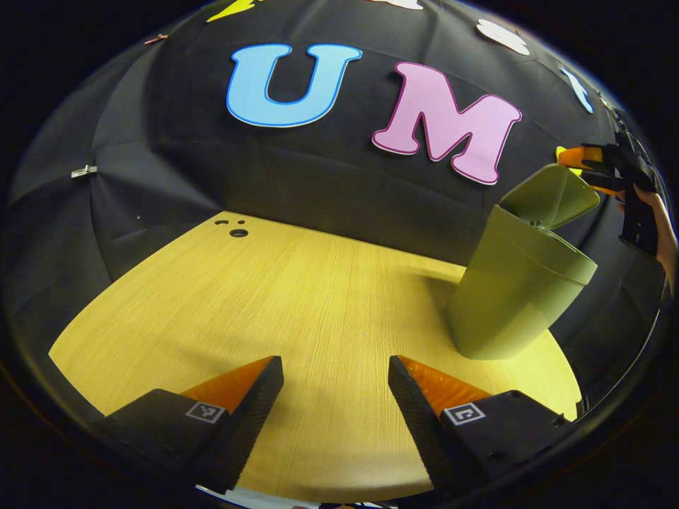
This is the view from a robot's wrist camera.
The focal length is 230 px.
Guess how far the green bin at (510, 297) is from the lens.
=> around 27.9 cm
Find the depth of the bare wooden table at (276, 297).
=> around 40.8 cm
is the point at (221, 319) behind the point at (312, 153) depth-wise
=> no
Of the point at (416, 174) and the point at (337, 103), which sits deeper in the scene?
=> the point at (416, 174)
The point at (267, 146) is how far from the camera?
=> around 49.7 cm
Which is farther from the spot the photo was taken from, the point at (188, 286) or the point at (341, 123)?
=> the point at (341, 123)
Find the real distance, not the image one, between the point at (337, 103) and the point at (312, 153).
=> around 16.0 cm
